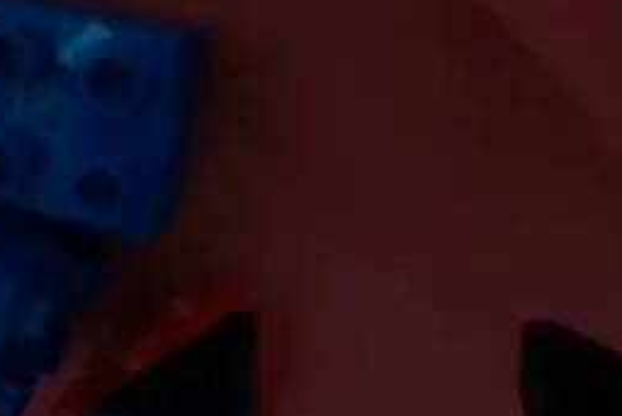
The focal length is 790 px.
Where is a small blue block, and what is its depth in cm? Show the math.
Location: (81, 79)
Endpoints: (52, 218), (91, 12)
Span in the image = sqrt((91 - 52)^2 + (218 - 12)^2) = 210 px
Real span: about 3.1 cm
Distance = focal length * real span / span in the image = 790 * 3.1 / 210 = 11.7 cm
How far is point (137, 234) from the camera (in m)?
0.120
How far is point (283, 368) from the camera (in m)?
0.150
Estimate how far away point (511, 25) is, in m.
0.129
